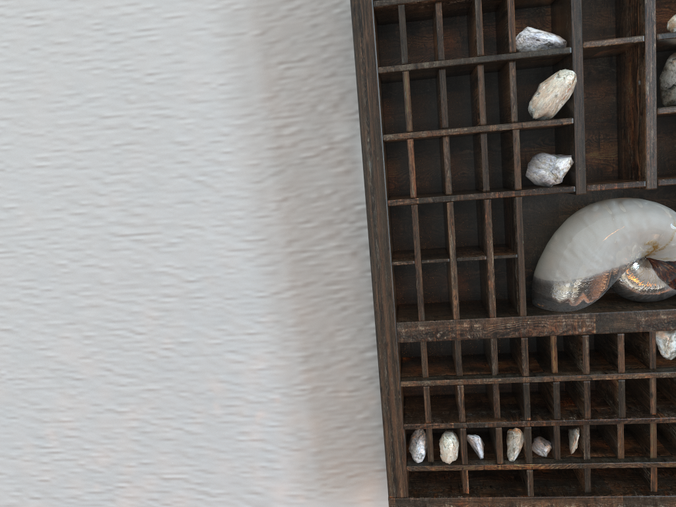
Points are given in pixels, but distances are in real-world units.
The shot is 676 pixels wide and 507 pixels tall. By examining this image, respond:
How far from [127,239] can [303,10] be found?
0.23 meters

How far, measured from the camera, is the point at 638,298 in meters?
0.39

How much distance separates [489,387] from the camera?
422 mm

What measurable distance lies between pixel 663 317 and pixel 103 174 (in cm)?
43

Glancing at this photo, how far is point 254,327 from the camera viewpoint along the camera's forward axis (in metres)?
0.48

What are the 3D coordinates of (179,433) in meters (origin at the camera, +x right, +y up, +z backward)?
(-0.14, -0.16, -0.50)

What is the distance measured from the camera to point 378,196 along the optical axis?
0.39 metres

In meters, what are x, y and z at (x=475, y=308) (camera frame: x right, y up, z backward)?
(0.10, -0.04, -0.42)

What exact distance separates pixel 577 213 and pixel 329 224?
18cm

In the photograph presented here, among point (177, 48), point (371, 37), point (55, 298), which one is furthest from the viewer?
point (55, 298)

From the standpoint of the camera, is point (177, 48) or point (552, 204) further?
point (177, 48)

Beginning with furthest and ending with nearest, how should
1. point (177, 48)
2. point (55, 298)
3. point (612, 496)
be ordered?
point (55, 298) > point (177, 48) > point (612, 496)

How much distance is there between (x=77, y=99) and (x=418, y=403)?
0.37 metres

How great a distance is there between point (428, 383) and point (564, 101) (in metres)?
0.20

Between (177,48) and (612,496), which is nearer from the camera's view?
(612,496)

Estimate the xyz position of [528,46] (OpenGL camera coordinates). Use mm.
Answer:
(120, 128, -369)

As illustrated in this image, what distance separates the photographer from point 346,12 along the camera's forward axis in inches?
17.6

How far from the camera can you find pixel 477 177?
0.41m

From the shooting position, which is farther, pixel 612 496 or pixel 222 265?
pixel 222 265

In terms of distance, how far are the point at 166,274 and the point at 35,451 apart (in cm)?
20

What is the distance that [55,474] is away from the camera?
20.3 inches

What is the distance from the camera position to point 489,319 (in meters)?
0.39

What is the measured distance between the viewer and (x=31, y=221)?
496mm
